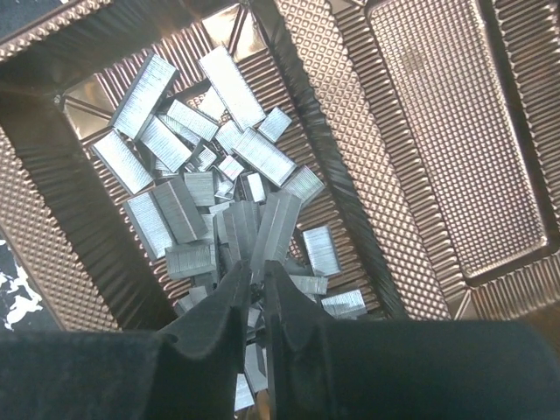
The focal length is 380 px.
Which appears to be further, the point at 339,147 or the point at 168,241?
the point at 168,241

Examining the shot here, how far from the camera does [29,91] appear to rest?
0.447 feet

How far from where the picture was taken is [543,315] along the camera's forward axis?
0.605 ft

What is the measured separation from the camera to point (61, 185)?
133mm

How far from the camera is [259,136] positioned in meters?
0.16

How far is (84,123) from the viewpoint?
0.513 ft

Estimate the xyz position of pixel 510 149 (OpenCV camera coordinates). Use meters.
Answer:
(0.102, -0.027, 0.172)

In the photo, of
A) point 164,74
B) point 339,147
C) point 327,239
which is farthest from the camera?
point 327,239

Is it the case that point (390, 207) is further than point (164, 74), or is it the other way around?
point (164, 74)

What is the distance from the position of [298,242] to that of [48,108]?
0.385ft

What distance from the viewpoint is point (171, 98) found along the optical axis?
15.7 cm

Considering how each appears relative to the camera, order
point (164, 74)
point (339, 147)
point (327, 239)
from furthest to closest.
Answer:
point (327, 239), point (164, 74), point (339, 147)

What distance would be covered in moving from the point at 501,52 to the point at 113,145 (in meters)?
0.17

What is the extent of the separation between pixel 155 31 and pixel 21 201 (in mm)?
81

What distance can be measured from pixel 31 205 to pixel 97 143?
0.04 meters

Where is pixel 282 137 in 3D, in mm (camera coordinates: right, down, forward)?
(1, -31, 162)

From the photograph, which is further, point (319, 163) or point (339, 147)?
point (319, 163)

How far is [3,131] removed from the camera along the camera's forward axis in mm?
116

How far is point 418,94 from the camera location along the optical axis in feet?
0.54

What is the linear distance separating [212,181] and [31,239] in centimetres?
7.0

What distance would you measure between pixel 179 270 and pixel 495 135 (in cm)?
15.0

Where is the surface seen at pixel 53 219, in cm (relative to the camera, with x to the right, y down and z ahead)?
(-7.6, 0.3, 12.3)

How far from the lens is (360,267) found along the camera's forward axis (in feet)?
0.57
